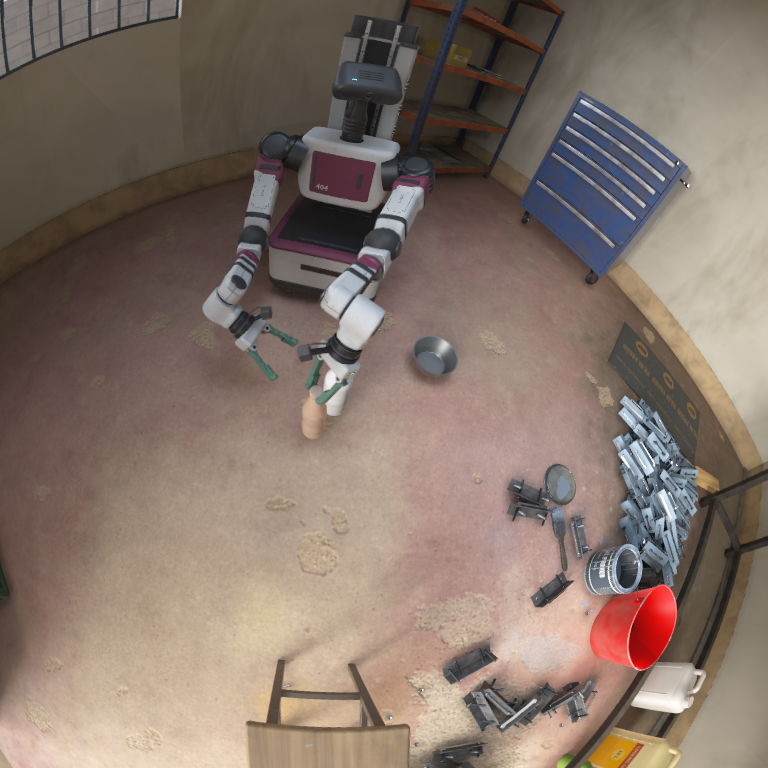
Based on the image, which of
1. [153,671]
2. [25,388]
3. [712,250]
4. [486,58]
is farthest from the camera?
[486,58]

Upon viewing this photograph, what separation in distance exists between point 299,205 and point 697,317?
2.349 metres

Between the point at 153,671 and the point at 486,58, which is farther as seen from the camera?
the point at 486,58

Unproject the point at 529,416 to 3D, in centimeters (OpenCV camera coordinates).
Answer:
(52.2, 11.6, 113.2)

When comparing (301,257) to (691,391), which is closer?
(301,257)

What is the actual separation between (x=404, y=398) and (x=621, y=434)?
95.0cm

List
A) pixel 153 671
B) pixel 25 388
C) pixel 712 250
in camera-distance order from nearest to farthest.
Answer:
pixel 153 671, pixel 25 388, pixel 712 250

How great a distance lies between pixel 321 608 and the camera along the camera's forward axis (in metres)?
0.700

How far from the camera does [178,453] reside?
804mm

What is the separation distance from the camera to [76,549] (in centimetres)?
57.6

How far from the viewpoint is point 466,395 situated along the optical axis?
1114 millimetres

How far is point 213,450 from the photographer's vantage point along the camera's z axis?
836mm

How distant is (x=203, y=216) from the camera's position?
130.2 cm

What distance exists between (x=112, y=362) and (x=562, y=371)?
1709 millimetres

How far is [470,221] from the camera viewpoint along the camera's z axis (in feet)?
5.678

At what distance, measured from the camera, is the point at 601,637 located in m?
0.698

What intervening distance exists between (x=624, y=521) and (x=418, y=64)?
2.627 metres

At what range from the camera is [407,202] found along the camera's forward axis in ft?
2.453

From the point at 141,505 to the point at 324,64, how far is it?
207.6 centimetres

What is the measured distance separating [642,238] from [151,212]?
9.324 ft

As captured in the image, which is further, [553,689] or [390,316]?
[390,316]

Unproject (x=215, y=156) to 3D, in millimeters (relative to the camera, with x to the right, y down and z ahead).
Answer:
(-873, -1178, 1321)

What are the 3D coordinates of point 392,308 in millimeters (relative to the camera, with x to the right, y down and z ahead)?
(32, -281, 1236)
